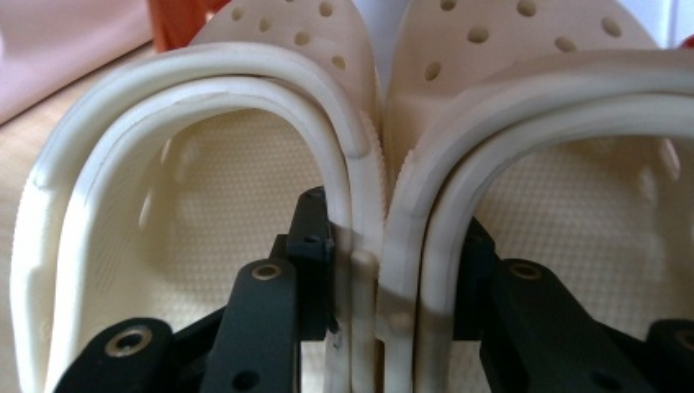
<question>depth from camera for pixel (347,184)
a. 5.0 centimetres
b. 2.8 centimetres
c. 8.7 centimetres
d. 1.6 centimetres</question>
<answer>c</answer>
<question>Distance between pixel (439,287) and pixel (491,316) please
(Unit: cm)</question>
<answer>1.1 centimetres</answer>
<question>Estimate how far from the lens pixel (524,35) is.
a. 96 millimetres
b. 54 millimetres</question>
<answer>a</answer>
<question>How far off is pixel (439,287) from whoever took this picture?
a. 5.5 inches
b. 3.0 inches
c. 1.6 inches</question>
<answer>b</answer>
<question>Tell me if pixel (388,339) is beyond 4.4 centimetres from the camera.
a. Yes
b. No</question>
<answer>a</answer>
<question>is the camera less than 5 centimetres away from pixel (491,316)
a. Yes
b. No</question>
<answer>b</answer>
